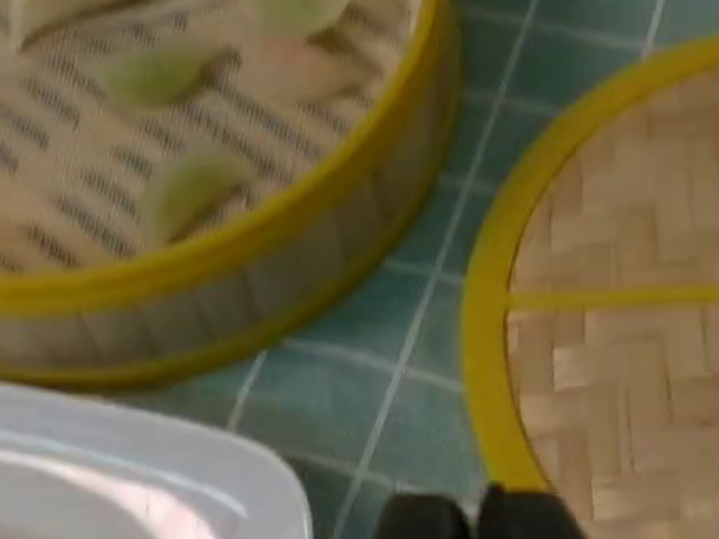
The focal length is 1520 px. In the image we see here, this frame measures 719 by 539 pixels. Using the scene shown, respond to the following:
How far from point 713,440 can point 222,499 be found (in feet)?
0.50

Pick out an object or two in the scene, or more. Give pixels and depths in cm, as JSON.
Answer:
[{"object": "flat woven disc", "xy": [657, 219], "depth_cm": 50.6}]

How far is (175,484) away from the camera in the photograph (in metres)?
0.49

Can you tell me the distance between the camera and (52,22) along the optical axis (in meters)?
0.57

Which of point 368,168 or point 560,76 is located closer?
point 368,168

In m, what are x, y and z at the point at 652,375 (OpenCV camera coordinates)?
(0.092, 0.033, 0.476)

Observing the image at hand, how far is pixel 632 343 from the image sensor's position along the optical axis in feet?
1.59

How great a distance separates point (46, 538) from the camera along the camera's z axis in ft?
1.60

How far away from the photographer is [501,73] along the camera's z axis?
1.891ft

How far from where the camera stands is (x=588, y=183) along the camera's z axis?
52.4cm

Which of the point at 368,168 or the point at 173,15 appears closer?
the point at 368,168

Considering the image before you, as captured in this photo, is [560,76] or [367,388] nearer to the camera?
[367,388]

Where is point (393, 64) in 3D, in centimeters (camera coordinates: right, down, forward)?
(1.2, -7.4, 54.6)

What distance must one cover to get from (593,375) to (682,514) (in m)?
0.05

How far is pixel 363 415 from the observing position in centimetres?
50.7

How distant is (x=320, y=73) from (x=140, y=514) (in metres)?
0.17

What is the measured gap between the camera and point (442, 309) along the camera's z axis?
20.67 inches

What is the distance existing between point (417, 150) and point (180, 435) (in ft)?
0.41
